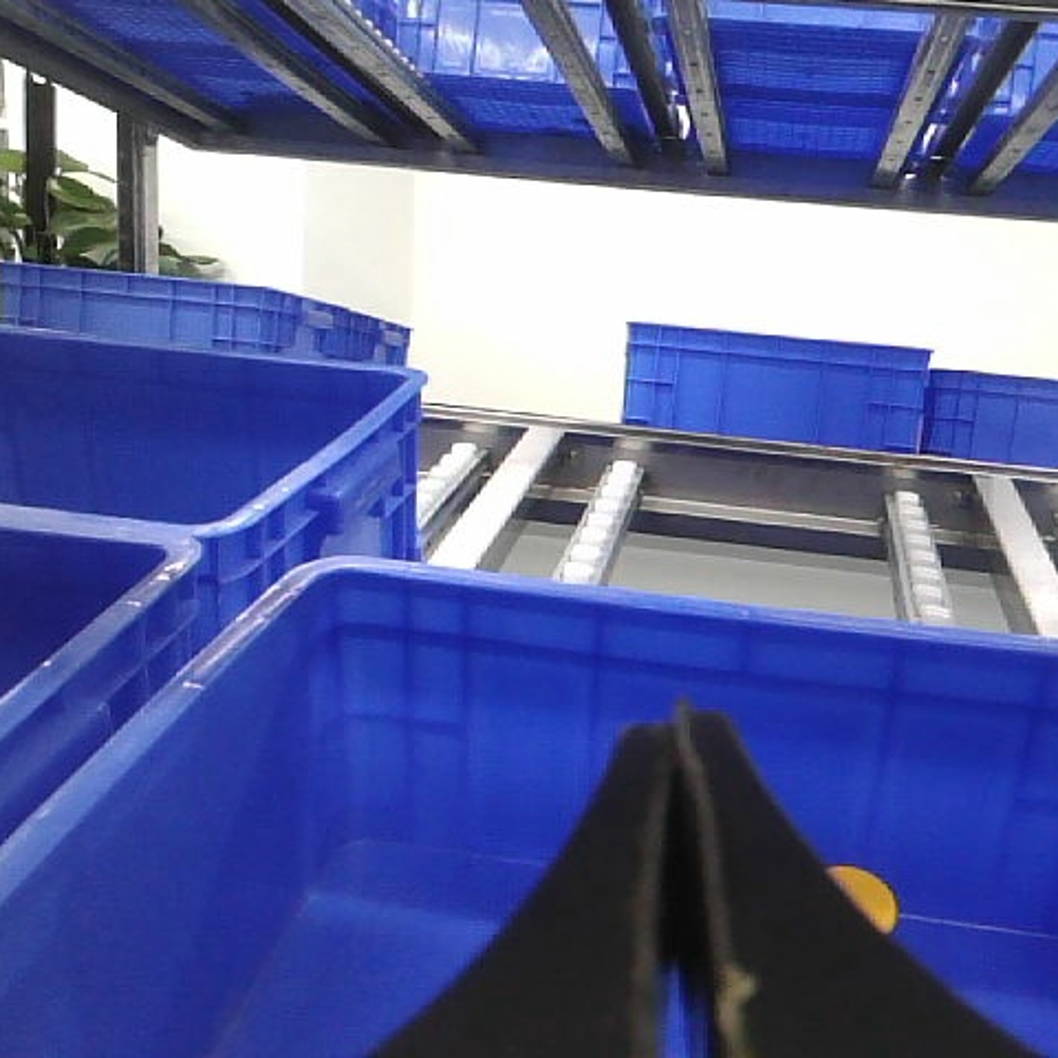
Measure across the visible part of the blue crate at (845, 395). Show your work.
Actual size ≈ 40.1 cm
Opposite edges: (626, 374), (923, 401)
Size in the image = √((923 - 626)² + (401 - 374)²) = 298 px
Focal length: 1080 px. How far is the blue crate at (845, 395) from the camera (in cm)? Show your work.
Depth = focal length × actual size / size in the image = 1080 × 40.1 / 298 = 145.3 cm
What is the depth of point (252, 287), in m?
1.512
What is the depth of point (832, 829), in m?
0.523
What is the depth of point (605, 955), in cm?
7.3
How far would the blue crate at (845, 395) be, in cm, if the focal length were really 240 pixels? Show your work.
Depth = focal length × actual size / size in the image = 240 × 40.1 / 298 = 32.3 cm
